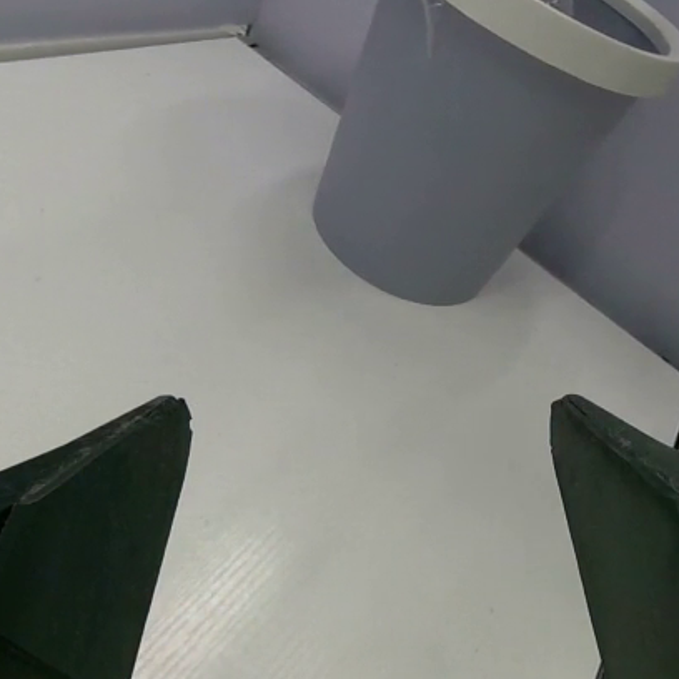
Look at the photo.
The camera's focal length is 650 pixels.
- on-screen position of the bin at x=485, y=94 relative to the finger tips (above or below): above
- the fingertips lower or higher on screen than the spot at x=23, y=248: lower
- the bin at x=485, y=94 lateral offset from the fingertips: right 7.0 cm
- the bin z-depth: 45.9 cm
